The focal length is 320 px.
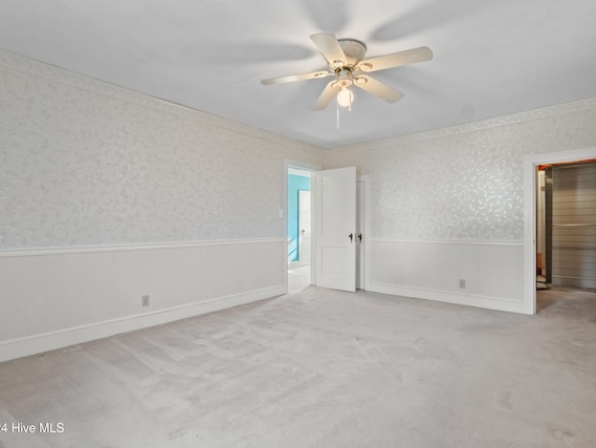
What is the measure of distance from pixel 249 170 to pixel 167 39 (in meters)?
2.26

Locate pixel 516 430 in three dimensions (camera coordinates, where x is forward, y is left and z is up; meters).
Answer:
(1.69, -1.16, -1.10)

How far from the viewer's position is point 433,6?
6.56 feet

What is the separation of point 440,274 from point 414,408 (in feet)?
10.0

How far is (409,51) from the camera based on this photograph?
204cm

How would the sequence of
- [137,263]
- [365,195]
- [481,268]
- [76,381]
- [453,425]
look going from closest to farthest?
[453,425] < [76,381] < [137,263] < [481,268] < [365,195]

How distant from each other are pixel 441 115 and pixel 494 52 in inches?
60.2

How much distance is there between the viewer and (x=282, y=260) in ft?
16.6

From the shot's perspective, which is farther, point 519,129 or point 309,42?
point 519,129

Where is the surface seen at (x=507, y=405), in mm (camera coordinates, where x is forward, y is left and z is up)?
(1919, -1266, -1094)

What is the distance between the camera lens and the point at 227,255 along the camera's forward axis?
169 inches

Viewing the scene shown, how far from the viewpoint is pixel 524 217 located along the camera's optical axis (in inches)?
154

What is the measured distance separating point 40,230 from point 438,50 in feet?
11.8

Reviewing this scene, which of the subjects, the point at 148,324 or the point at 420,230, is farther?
the point at 420,230

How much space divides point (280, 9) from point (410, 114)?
97.3 inches

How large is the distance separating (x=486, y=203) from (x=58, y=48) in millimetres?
4805

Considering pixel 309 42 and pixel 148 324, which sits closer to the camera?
pixel 309 42

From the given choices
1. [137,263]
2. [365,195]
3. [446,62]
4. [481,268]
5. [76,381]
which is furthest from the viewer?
[365,195]

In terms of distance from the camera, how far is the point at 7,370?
2.43m

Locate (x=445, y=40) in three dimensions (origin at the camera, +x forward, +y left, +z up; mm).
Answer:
(2365, -1096, 1358)

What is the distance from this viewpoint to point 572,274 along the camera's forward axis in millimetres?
5602

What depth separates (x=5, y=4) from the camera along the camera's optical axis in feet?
6.79

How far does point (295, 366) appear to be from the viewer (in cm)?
247
